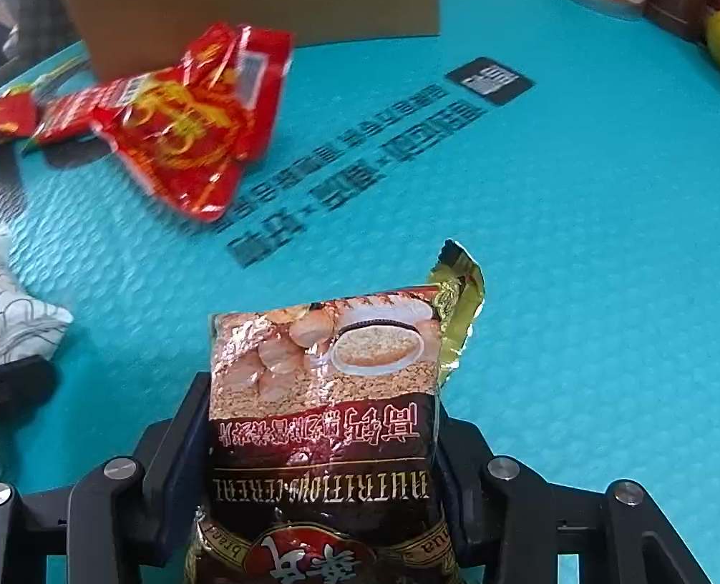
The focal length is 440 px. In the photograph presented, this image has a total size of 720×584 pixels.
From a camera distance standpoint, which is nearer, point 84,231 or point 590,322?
point 590,322

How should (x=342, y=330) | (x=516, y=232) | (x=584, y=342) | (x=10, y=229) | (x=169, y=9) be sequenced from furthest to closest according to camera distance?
(x=169, y=9)
(x=10, y=229)
(x=516, y=232)
(x=584, y=342)
(x=342, y=330)

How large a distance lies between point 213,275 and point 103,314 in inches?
1.88

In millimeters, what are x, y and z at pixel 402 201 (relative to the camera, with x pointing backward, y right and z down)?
(-169, 17, -35)

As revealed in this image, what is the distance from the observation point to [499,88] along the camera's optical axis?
0.21 metres

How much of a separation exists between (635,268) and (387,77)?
156 millimetres

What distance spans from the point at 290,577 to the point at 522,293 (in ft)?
0.37

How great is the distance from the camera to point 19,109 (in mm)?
223

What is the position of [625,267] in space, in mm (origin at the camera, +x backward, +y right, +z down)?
(-147, 103, -8)

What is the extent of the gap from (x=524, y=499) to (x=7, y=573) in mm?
88

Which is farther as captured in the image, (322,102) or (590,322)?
(322,102)

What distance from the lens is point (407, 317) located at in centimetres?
9.5

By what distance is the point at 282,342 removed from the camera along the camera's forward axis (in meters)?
0.10

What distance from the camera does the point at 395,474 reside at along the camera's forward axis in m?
0.08

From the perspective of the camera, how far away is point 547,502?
2.67 inches

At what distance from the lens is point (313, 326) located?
0.10 m

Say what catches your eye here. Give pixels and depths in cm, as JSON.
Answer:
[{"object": "brown cereal bag", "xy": [321, 370], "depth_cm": 9.2}]

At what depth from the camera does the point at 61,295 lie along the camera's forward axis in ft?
0.51
